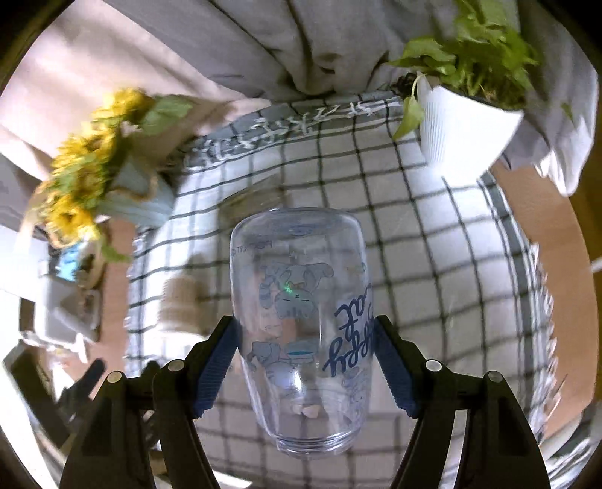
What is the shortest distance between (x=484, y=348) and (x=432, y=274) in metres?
0.118

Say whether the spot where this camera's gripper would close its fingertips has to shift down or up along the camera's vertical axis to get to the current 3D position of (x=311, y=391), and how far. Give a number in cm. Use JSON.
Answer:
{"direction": "down", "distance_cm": 1.9}

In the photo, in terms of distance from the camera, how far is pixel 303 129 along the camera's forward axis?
1.197 feet

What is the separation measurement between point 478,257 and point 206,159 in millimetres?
497

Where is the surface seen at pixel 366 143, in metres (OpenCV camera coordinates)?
(0.101, -0.186, 0.332)

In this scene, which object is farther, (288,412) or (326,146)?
(326,146)

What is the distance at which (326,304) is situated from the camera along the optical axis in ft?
0.295

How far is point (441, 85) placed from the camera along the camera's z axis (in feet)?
0.486

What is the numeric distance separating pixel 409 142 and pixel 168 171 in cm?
47.5

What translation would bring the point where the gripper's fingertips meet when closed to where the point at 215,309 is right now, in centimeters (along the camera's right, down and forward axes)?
(-12.9, 3.7, 18.2)

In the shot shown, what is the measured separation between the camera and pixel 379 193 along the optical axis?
30.0 cm

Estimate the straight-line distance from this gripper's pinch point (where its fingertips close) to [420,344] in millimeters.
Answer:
175

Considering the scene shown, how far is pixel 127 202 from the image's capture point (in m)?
0.300

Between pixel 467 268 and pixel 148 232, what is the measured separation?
0.573 m

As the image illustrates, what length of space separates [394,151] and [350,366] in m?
0.331

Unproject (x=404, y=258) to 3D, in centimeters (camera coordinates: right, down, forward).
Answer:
(12.2, 0.1, 26.4)

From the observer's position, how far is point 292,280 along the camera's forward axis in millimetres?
92

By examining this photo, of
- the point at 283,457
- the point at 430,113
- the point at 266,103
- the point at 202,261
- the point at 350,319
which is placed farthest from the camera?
the point at 266,103

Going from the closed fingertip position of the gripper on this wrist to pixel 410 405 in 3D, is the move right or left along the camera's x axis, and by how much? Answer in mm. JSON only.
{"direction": "right", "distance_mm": 35}

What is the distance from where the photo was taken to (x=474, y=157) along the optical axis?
0.681ft

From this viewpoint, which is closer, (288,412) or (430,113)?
(288,412)

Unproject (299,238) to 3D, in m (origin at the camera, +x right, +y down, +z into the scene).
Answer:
(-0.002, -0.008, 0.098)

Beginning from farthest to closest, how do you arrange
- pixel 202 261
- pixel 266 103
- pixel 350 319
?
pixel 266 103
pixel 202 261
pixel 350 319

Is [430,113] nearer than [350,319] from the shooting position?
No

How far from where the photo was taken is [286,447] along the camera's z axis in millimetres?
86

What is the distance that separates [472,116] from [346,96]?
246mm

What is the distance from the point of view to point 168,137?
1.195 feet
